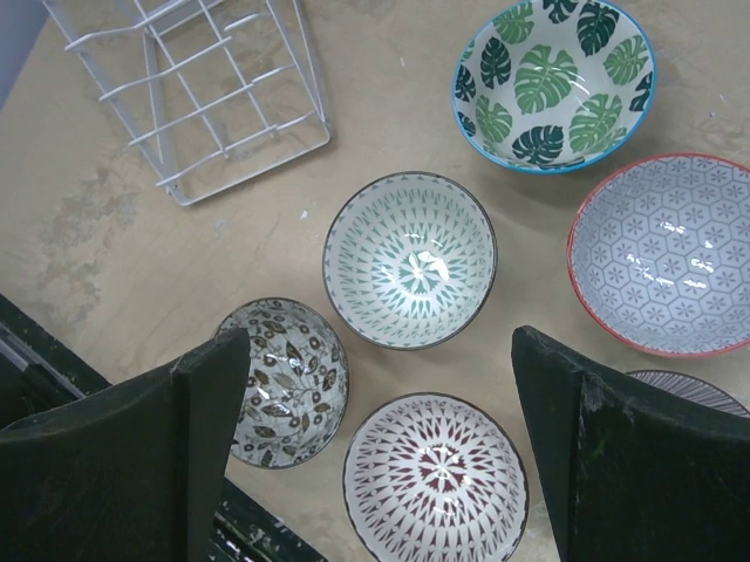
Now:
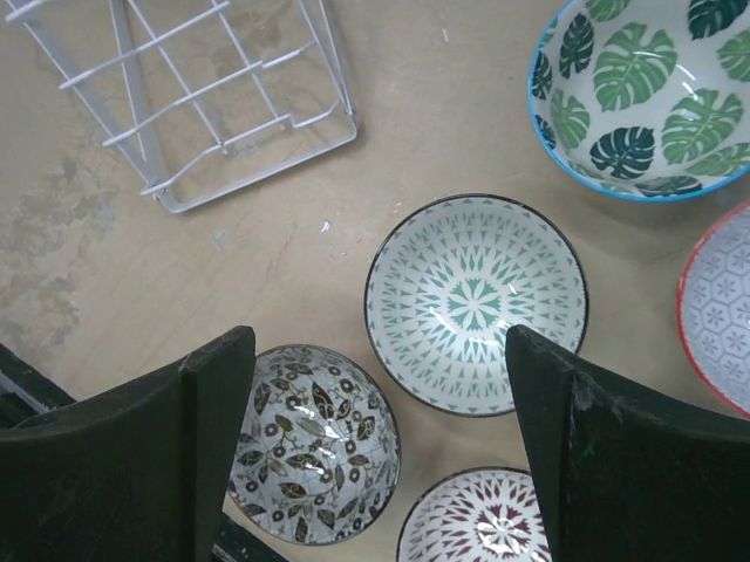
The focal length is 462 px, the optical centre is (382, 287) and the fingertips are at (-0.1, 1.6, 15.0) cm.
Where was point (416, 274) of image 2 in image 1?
[371, 246]
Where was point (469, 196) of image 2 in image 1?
[405, 173]
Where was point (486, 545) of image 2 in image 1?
[429, 480]
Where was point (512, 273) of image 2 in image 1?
[450, 244]
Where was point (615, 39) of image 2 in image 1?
[528, 58]
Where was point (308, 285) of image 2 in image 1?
[288, 262]
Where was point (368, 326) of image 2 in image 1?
[325, 278]
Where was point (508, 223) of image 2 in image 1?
[439, 197]
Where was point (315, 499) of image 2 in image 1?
[283, 439]
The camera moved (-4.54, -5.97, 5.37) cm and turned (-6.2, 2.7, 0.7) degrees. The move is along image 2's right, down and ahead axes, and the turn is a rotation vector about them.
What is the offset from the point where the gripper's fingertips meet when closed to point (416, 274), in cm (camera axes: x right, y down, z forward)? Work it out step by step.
Match in image 1: (371, 246)
Lens distortion: small
With the camera's turn undone = (371, 246) rotated by (6.2, -2.7, -0.7) degrees = (348, 195)
Disparity in y = 195 - 274 = -79 px
Pixels from centre = 195 - 287 = -92 px
Depth = (focal length * move down - pixels from centre * move ahead) / disparity = (462 * (-5.97) - (-92) * 5.37) / (-79) = (-2758.14 - (-494.04)) / (-79) = -2264.1 / (-79) = 28.7 cm
Right of the camera = (x - centre x) * depth / focal length = (416 - 382) * 28.7 / 462 = 2.1 cm
Down from the camera = (y - centre y) * depth / focal length = (274 - 287) * 28.7 / 462 = -0.8 cm
Offset = (right, down, depth) - fingertips = (2.1, -0.8, 28.7) - (-0.1, 1.6, 15.0) = (2.2, -2.4, 13.7) cm
Between the fingers? no
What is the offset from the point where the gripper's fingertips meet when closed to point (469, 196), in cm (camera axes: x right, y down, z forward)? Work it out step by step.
Match in image 1: (405, 173)
Lens distortion: small
With the camera's turn undone = (405, 173) rotated by (6.2, -2.7, -0.7) degrees = (382, 118)
Disparity in x = 382 - 469 = -87 px
Pixels from centre = 382 - 382 = 0 px
Depth = (focal length * move right - pixels from centre * move ahead) / disparity = (462 * (-4.54) - 0 * 5.37) / (-87) = (-2097.48 - 0) / (-87) = -2097.48 / (-87) = 24.1 cm
Right of the camera = (x - centre x) * depth / focal length = (469 - 382) * 24.1 / 462 = 4.5 cm
Down from the camera = (y - centre y) * depth / focal length = (196 - 287) * 24.1 / 462 = -4.7 cm
Offset = (right, down, depth) - fingertips = (4.5, -4.7, 24.1) - (-0.1, 1.6, 15.0) = (4.6, -6.3, 9.1) cm
Between the fingers? no
